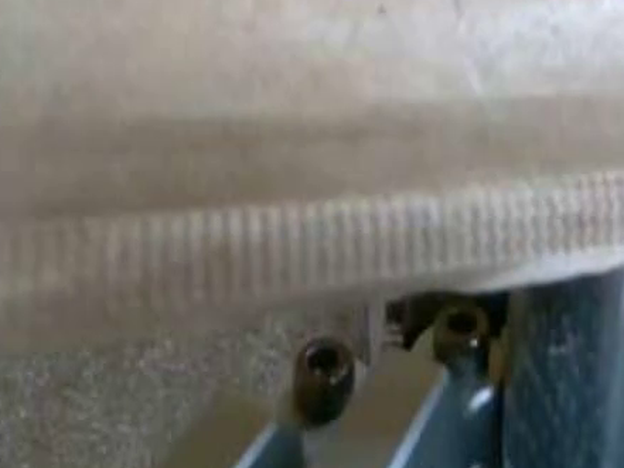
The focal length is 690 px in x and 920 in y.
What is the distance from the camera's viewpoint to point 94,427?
320 mm

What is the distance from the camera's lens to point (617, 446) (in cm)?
9.1

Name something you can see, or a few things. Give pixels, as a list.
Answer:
- stick [443, 105]
- dark rim bar [563, 416]

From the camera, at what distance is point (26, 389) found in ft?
1.059

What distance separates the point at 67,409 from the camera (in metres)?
0.321

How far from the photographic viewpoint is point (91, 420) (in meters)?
0.321

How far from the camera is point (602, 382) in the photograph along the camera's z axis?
0.090m

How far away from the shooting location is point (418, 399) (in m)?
0.090

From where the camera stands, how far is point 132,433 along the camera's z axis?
32.0 centimetres
